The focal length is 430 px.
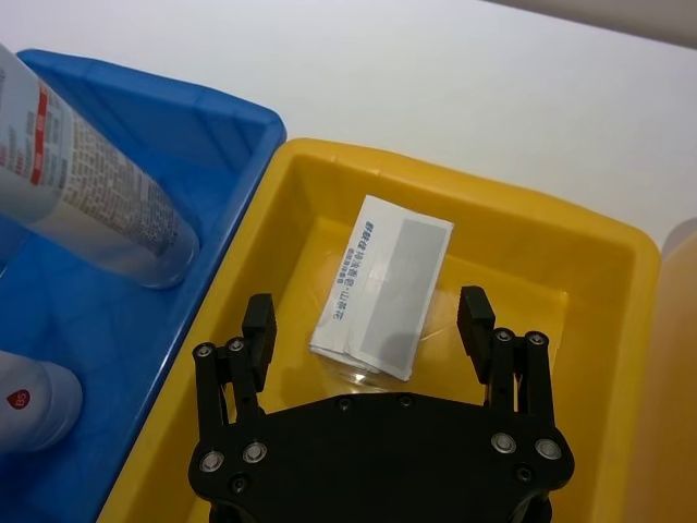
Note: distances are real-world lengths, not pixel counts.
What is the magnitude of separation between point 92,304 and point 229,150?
12.6 centimetres

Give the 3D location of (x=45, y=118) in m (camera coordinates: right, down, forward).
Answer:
(-0.110, -0.052, 0.153)

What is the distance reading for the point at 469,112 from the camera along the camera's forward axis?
28.4 centimetres

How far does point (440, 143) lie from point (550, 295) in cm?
11.7

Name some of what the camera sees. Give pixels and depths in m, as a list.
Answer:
- upright box (381,288): 0.134 m

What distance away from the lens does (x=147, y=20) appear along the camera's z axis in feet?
1.13

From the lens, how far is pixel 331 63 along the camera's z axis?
1.005 ft

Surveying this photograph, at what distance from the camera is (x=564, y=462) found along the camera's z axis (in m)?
0.11

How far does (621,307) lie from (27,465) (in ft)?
1.00

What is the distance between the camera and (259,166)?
0.20 metres

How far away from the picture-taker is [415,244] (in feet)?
0.46

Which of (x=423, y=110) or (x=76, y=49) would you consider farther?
(x=76, y=49)

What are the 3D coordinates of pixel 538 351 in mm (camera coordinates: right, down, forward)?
(65, 31, 147)

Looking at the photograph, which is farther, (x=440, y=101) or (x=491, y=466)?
(x=440, y=101)

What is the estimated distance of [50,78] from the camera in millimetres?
238

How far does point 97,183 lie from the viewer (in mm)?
176

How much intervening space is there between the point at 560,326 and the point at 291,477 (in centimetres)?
17.9

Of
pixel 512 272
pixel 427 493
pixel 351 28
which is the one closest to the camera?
pixel 427 493
